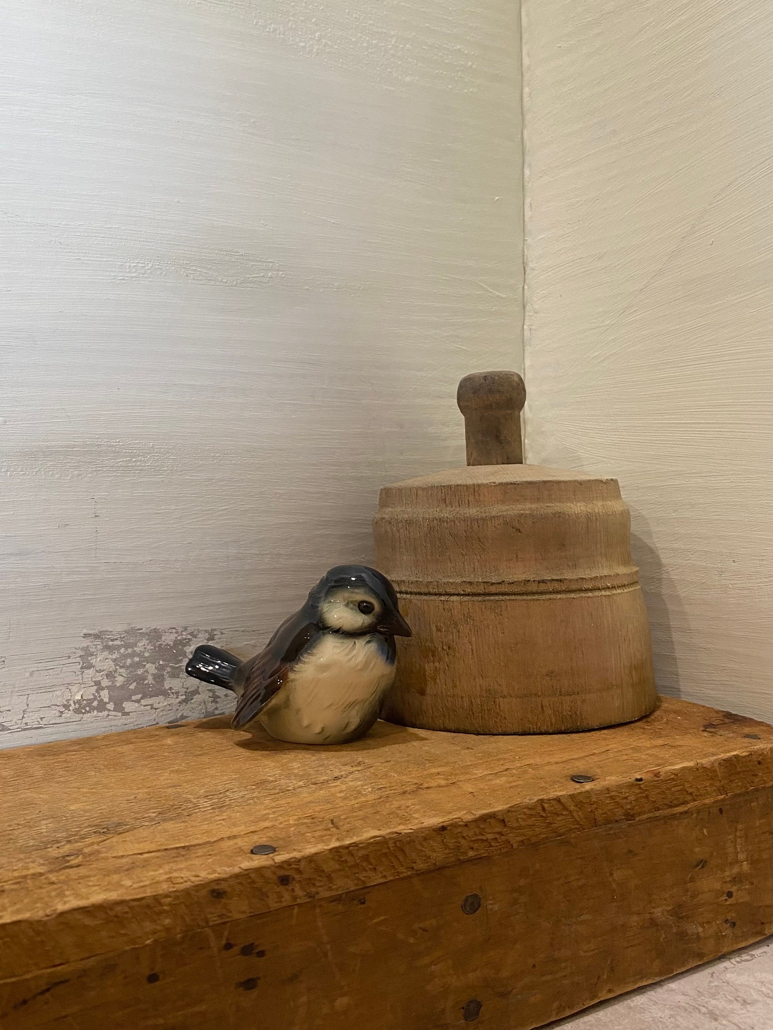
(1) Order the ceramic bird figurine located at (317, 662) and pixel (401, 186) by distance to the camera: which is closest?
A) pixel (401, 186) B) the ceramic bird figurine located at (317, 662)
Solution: B
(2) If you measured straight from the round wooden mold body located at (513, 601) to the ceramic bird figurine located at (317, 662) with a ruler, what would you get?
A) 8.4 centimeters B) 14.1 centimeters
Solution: A
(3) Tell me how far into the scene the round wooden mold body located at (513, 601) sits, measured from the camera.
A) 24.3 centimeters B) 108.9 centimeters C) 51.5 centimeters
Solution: C
